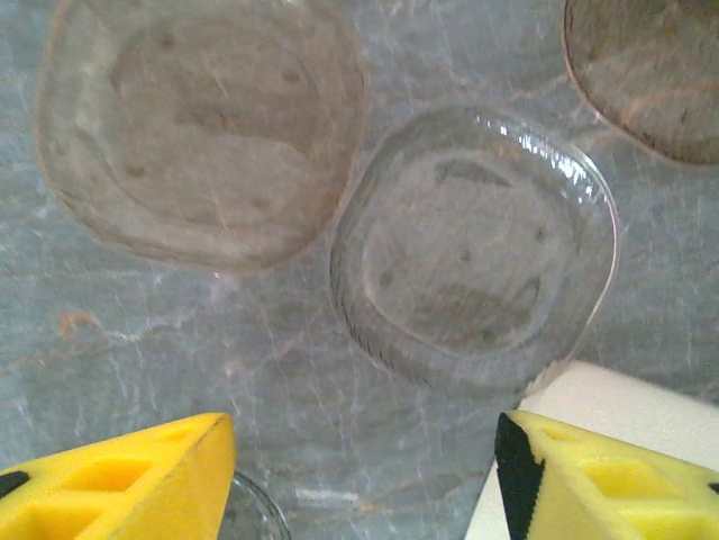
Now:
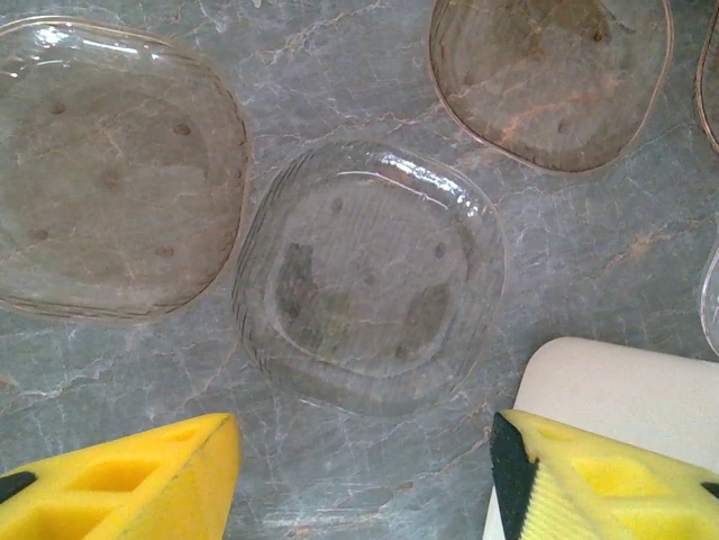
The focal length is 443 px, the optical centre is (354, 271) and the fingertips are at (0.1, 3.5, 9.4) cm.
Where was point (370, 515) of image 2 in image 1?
[436, 499]
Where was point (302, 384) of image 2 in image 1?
[386, 356]
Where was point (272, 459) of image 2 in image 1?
[345, 431]
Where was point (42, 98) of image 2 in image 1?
[151, 27]
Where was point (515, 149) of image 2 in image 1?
[634, 133]
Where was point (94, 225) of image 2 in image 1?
[192, 167]
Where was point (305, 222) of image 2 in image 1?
[407, 189]
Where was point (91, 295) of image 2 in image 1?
[182, 240]
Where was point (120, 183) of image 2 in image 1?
[222, 127]
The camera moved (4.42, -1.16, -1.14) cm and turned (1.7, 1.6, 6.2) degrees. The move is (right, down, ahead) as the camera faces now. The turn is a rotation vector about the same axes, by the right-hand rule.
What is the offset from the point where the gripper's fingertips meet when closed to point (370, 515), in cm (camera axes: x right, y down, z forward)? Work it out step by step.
In image 1: (436, 499)
Lens distortion: small
Corrected for the turn = (436, 499) rotated by (-1.7, -1.6, -6.2) degrees = (450, 505)
Disparity in x = 450 − 370 = 80 px
Pixels from centre = 450 − 354 = 96 px
Depth = (focal length × move right − pixels from centre × move ahead) / disparity = (443 × 4.42 − 96 × (-1.14)) / 80 = (1958.06 − (-109.44)) / 80 = 2067.5 / 80 = 25.8 cm
Right of the camera = (x − centre x) × depth / focal length = (370 − 354) × 25.8 / 443 = 0.9 cm
Down from the camera = (y − centre y) × depth / focal length = (515 − 271) × 25.8 / 443 = 14.2 cm
Offset = (right, down, depth) − fingertips = (0.9, 14.2, 25.8) − (0.1, 3.5, 9.4) = (0.8, 10.7, 16.4) cm
Between the fingers? no
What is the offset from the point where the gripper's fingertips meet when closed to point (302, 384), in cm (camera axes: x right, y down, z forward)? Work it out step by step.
In image 1: (386, 356)
Lens distortion: small
Corrected for the turn = (386, 356) rotated by (-1.7, -1.6, -6.2) degrees = (384, 366)
Disparity in x = 384 − 302 = 82 px
Pixels from centre = 384 − 354 = 30 px
Depth = (focal length × move right − pixels from centre × move ahead) / disparity = (443 × 4.42 − 30 × (-1.14)) / 82 = (1958.06 − (-34.2)) / 82 = 1992.26 / 82 = 24.3 cm
Right of the camera = (x − centre x) × depth / focal length = (302 − 354) × 24.3 / 443 = -2.9 cm
Down from the camera = (y − centre y) × depth / focal length = (384 − 271) × 24.3 / 443 = 6.2 cm
Offset = (right, down, depth) − fingertips = (-2.9, 6.2, 24.3) − (0.1, 3.5, 9.4) = (-3.0, 2.7, 14.9) cm
Between the fingers? no
